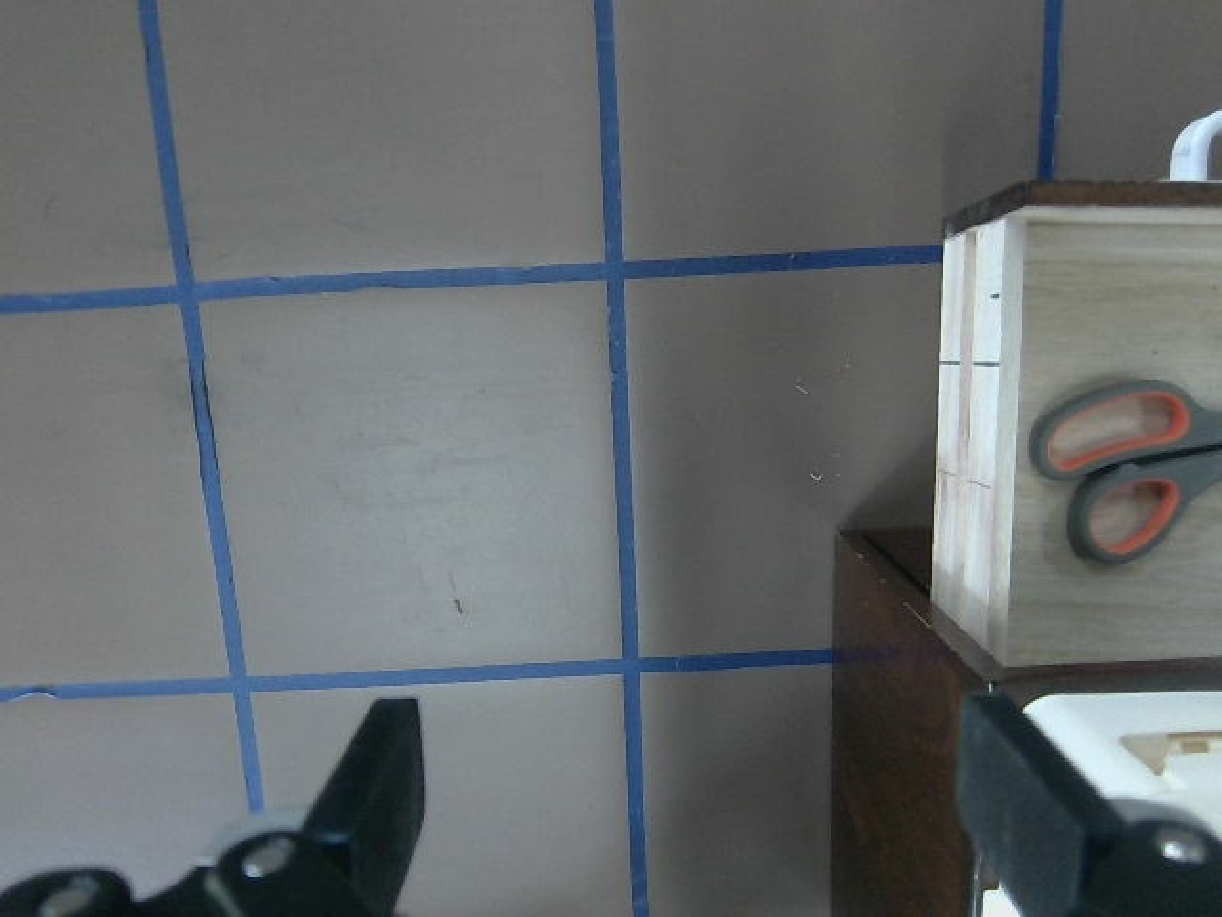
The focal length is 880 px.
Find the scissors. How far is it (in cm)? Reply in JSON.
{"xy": [1142, 444], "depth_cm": 38.8}
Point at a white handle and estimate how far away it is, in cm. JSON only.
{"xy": [1190, 153], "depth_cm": 40.4}
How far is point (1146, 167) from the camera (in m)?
0.497
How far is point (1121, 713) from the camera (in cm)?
32.6
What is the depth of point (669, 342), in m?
0.509
